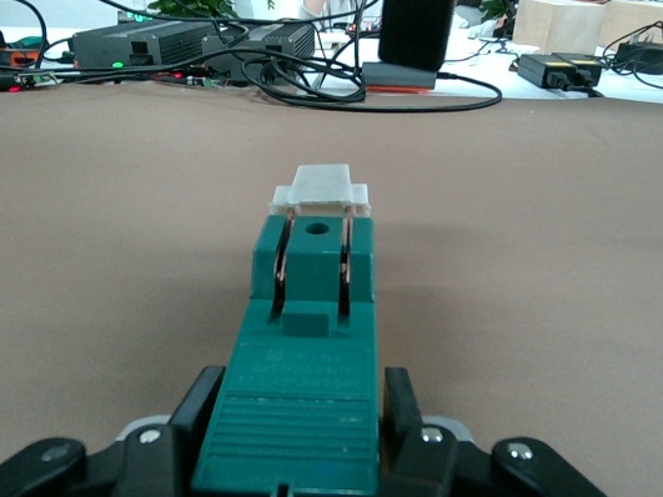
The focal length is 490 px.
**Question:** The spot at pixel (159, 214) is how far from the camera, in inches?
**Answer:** 11.6

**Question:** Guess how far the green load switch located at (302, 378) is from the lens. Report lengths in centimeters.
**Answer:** 13.6

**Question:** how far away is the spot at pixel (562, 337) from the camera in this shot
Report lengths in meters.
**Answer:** 0.197

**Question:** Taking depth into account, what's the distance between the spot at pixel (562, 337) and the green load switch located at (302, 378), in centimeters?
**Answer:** 12.0

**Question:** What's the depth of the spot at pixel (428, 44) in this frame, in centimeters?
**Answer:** 23.0

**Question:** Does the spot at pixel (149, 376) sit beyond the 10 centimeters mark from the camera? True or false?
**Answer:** True.

